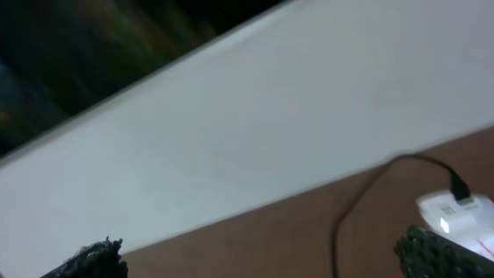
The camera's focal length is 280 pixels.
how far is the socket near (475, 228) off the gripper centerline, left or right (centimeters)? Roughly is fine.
Close to 24 centimeters to the right.
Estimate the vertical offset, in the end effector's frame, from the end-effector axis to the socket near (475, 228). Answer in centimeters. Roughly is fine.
Go 12 centimeters down.
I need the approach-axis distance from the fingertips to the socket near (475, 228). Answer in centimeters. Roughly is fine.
About 17 centimeters, forward only.
